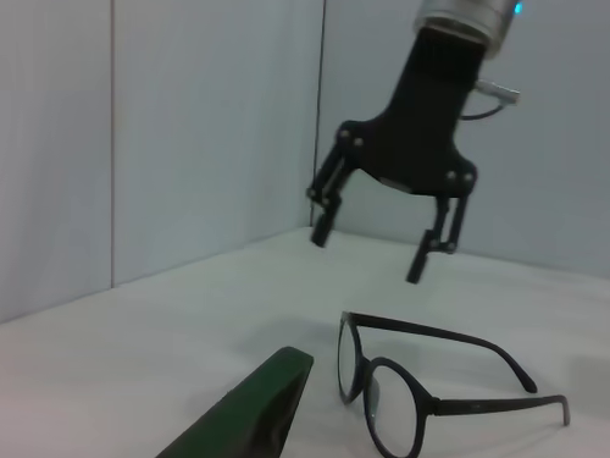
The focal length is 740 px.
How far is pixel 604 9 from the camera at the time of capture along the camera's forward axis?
823 millimetres

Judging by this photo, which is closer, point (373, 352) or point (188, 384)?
point (188, 384)

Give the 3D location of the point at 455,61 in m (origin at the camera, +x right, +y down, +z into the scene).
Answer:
(0.089, -0.099, 0.445)

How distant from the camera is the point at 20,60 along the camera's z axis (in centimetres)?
56.0

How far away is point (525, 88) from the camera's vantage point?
34.38 inches

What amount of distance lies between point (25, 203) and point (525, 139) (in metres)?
0.569

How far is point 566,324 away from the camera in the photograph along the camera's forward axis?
68.8 centimetres

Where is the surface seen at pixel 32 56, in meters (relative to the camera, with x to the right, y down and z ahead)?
(-0.208, -0.132, 0.570)

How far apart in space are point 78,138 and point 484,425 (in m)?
0.393

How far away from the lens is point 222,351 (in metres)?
0.567

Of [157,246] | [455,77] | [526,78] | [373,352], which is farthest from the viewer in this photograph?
[526,78]

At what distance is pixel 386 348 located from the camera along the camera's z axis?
59.6cm

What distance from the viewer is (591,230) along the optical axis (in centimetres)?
86.0

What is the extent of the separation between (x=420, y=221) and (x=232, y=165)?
0.267m

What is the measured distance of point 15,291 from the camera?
1.930 ft

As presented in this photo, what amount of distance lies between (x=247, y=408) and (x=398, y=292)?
46.5 cm

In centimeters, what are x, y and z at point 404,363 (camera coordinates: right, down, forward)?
(7.6, 10.2, 56.7)

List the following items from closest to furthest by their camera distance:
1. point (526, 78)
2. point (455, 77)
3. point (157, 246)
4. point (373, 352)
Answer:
1. point (455, 77)
2. point (373, 352)
3. point (157, 246)
4. point (526, 78)

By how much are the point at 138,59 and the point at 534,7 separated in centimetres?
46.1

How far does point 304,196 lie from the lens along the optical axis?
1.010 meters

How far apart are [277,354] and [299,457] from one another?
10.1cm

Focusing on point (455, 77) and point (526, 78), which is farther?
point (526, 78)
